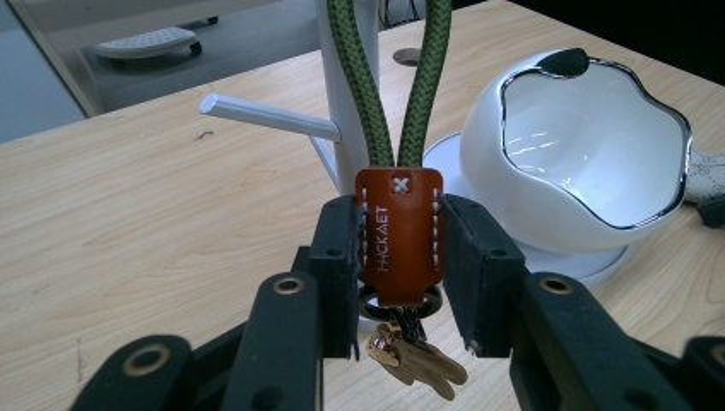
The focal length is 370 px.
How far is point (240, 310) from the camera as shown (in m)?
0.242

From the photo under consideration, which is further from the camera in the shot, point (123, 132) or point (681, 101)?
point (681, 101)

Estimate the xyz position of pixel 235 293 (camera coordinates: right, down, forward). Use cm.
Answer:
(-8.6, 5.9, 25.1)

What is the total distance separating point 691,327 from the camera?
232mm

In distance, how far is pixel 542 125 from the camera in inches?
10.90

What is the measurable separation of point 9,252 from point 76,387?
0.446 feet

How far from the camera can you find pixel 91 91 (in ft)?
4.422

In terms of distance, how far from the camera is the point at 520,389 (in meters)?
0.072

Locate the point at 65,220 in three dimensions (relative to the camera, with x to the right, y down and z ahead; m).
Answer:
(-0.239, 0.011, 0.296)

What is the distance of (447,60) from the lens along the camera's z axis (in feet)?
1.514

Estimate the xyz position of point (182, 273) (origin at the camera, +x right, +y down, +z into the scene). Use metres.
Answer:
(-0.128, 0.048, 0.262)

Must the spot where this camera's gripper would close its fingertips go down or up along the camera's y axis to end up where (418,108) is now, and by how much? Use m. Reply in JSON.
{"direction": "up", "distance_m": 0.033}

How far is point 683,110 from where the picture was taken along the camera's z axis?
388mm

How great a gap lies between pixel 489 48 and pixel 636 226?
0.359 m

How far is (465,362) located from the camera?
0.219 meters

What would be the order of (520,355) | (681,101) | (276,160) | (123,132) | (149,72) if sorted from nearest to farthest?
(520,355) < (276,160) < (123,132) < (681,101) < (149,72)

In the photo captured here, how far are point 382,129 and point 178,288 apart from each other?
21.7 cm

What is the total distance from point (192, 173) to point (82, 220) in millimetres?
90

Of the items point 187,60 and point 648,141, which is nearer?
point 648,141

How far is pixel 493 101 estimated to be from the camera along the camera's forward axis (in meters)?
0.216

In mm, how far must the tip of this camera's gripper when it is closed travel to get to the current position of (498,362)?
152

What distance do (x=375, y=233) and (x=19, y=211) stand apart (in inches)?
13.84

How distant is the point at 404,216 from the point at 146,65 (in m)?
1.949

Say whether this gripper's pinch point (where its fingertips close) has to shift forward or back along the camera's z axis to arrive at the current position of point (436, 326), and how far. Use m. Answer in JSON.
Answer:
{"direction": "forward", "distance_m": 0.120}

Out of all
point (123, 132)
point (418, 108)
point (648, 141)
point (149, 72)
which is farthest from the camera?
point (149, 72)

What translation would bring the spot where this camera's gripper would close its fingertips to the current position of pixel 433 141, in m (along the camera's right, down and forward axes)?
(0.058, -0.069, 0.244)

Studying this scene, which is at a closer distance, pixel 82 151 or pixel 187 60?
pixel 82 151
